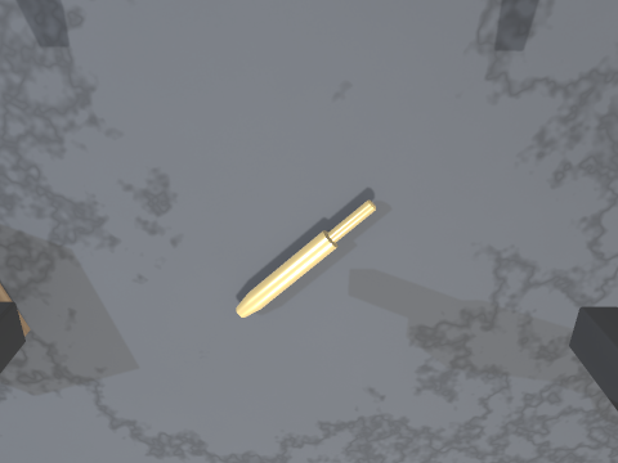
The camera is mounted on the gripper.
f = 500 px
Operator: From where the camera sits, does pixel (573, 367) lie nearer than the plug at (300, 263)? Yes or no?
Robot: No
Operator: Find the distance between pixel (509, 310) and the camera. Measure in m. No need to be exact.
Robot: Roughly 0.18 m
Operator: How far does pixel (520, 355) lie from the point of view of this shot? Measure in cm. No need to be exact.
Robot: Roughly 19 cm
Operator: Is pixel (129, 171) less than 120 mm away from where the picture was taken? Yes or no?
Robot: No
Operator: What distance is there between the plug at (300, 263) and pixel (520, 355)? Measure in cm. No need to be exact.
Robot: Roughly 9 cm
